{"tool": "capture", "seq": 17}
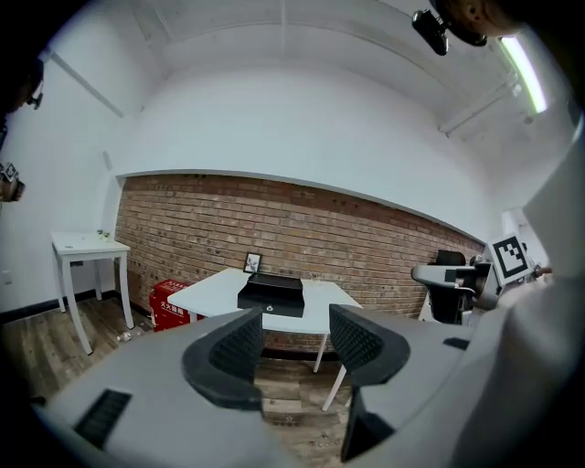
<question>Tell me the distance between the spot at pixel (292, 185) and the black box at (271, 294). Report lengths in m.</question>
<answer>about 0.779 m</answer>
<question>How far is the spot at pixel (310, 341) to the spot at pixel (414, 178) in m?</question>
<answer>about 1.645 m</answer>
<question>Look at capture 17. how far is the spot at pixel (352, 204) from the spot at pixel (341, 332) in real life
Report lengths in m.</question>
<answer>about 1.072 m</answer>
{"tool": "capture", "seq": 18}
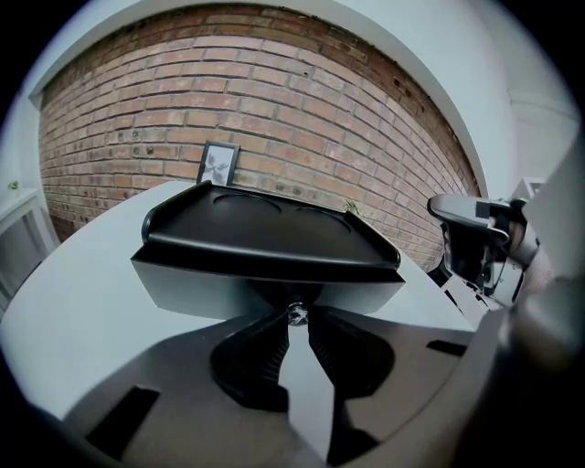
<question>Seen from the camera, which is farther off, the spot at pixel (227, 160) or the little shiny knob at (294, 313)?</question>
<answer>the spot at pixel (227, 160)</answer>
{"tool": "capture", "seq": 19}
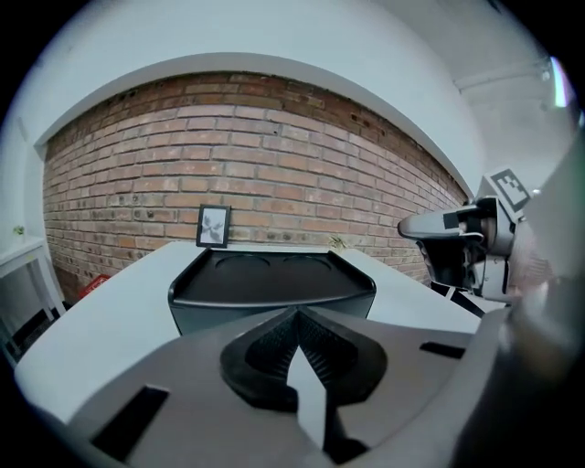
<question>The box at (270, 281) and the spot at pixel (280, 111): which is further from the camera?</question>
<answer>the spot at pixel (280, 111)</answer>
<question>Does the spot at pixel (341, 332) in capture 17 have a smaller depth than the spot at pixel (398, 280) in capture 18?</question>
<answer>yep</answer>
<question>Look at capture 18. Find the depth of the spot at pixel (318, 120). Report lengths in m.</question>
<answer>about 0.368 m</answer>
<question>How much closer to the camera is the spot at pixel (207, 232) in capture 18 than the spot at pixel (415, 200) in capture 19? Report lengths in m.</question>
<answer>0.594 m</answer>
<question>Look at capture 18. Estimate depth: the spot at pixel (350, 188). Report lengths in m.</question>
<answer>about 0.513 m</answer>
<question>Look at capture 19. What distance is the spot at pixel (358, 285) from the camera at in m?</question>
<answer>about 0.177 m</answer>
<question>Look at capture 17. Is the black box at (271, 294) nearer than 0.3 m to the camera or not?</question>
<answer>nope</answer>
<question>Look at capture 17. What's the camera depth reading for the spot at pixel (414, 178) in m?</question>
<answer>about 0.928 m</answer>
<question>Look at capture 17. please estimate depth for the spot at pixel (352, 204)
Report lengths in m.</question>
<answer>about 1.027 m</answer>
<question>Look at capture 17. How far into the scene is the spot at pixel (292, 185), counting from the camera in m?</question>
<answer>about 1.004 m</answer>
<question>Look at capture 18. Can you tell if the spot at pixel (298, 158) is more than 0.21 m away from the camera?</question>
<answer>yep</answer>
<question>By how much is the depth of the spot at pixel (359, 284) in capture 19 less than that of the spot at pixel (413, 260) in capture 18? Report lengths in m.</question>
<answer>0.718 m</answer>
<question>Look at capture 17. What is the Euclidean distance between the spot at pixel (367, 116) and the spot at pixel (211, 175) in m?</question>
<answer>about 1.447 m</answer>
